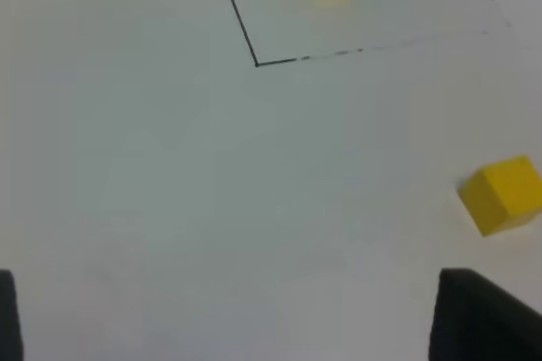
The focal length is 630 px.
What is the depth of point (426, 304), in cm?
41.9
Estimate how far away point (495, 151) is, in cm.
48.5
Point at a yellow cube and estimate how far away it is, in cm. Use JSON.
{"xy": [502, 196], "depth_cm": 42.1}
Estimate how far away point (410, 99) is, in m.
0.50
